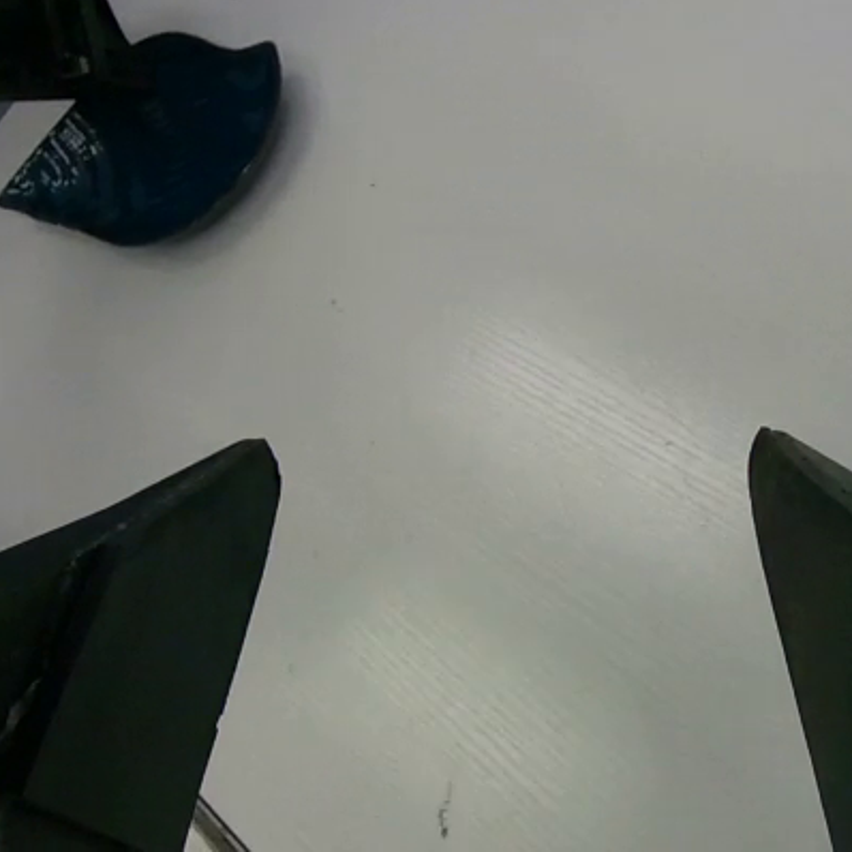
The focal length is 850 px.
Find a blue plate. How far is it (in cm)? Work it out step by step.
Location: (135, 168)
Edge pixels: (83, 233), (242, 50)
Size in pixels = √((242 − 83)² + (233 − 50)²) = 242 px
Actual size ≈ 15.3 cm
Depth = focal length × actual size / size in pixels = 850 × 15.3 / 242 = 53.7 cm
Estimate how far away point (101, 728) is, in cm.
9.1
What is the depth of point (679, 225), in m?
0.430
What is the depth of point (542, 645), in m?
0.384
